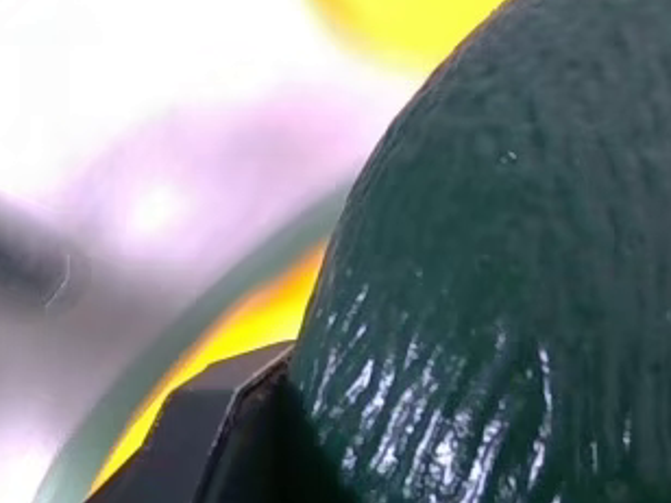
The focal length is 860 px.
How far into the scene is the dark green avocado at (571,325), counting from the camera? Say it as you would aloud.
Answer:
Sixty-nine millimetres.
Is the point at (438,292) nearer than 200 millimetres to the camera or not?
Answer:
Yes.
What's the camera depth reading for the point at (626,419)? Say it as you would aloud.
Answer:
Sixty-six millimetres.
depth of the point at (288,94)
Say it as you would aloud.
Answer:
Three hundred twenty-two millimetres.
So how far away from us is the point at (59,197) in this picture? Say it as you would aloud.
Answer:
Three hundred fifty-eight millimetres.
